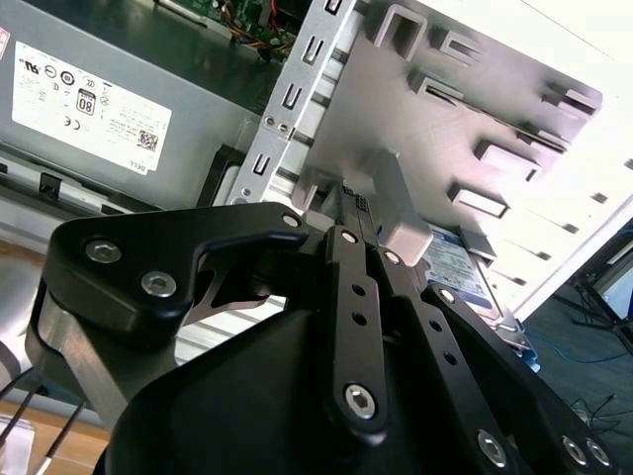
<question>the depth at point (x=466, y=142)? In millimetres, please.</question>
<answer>~358mm</answer>
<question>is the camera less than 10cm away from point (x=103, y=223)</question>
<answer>yes</answer>
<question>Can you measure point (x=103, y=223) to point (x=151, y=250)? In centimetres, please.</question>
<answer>~1.2cm</answer>
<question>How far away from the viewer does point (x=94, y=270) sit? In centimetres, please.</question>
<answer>~7.2cm</answer>
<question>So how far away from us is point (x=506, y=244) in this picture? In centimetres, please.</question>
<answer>~42.3cm</answer>
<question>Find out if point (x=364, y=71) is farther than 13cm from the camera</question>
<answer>yes</answer>
